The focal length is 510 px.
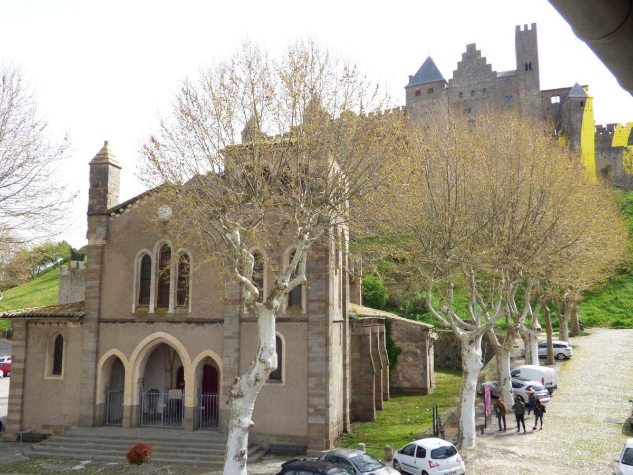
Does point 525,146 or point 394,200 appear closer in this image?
point 394,200

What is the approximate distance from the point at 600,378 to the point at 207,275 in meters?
23.1

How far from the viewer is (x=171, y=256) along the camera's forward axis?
72.2ft

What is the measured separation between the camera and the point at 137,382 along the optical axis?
2153 cm

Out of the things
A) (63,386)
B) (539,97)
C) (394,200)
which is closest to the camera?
(394,200)

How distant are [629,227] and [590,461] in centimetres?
5089

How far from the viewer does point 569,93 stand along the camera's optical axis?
72188 millimetres

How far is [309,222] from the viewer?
1574cm

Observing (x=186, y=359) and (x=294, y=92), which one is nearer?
(x=294, y=92)

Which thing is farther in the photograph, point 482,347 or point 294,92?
point 482,347

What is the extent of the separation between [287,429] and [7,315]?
1347 cm

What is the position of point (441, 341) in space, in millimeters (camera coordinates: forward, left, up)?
(40500, -9965, -8287)

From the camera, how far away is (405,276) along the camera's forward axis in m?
41.9

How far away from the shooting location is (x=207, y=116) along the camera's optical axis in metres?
16.1

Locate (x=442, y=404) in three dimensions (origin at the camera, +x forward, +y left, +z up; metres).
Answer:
(27.83, -6.88, -9.12)

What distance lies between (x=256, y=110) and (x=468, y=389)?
1223cm

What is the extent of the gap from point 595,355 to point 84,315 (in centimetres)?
3224

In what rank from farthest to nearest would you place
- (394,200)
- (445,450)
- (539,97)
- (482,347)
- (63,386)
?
(539,97)
(482,347)
(63,386)
(394,200)
(445,450)

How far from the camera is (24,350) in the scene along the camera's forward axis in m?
22.3

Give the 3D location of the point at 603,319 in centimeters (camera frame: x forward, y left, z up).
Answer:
(4681, -2636, -749)

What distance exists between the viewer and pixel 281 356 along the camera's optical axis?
67.3ft

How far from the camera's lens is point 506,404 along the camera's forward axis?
23938 mm

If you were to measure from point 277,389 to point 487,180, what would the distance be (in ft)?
38.0
